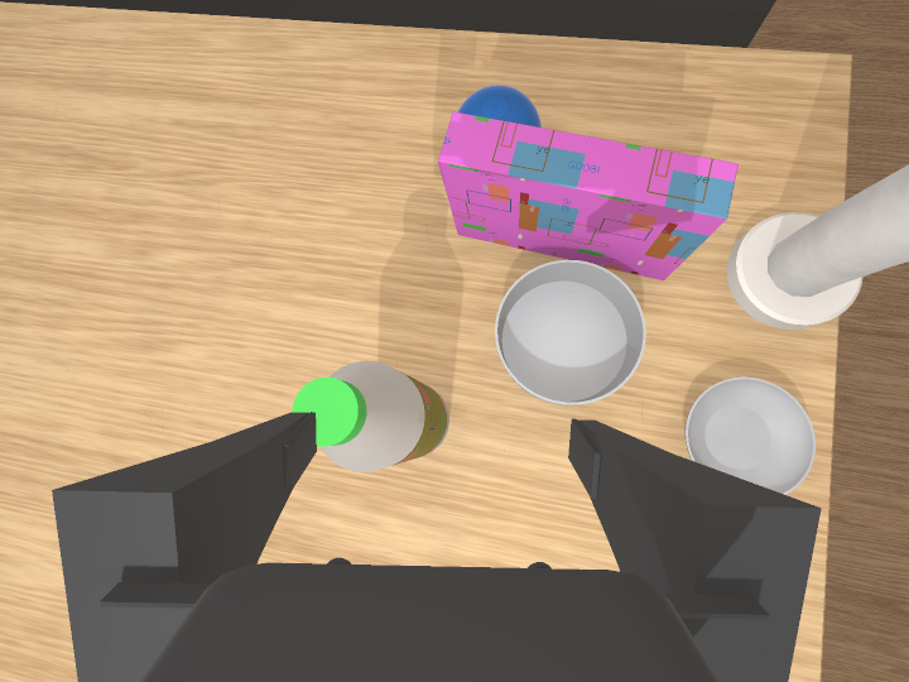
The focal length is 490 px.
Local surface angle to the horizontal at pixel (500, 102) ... 9°
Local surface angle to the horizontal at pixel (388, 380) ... 66°
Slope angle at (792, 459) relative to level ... 42°
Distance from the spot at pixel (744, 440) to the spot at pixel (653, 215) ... 192 millimetres
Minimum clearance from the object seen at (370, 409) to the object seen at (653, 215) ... 133 millimetres
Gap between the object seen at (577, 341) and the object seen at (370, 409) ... 55 millimetres
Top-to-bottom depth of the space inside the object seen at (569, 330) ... 39 millimetres
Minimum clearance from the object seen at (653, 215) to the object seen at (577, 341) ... 15 millimetres
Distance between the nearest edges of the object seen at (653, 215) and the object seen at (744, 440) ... 89 millimetres
